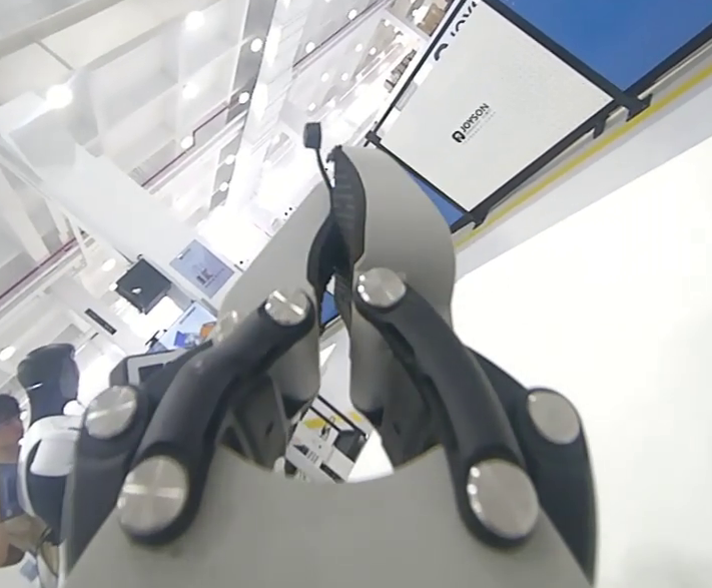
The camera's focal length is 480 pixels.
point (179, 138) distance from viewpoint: 680 centimeters.
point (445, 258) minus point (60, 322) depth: -754 centimeters.
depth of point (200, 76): 609 centimeters.
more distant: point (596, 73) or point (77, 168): Point (77, 168).
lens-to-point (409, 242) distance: 11 centimeters.
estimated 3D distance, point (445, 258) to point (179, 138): 767 centimeters.
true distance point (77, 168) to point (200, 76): 235 centimeters.
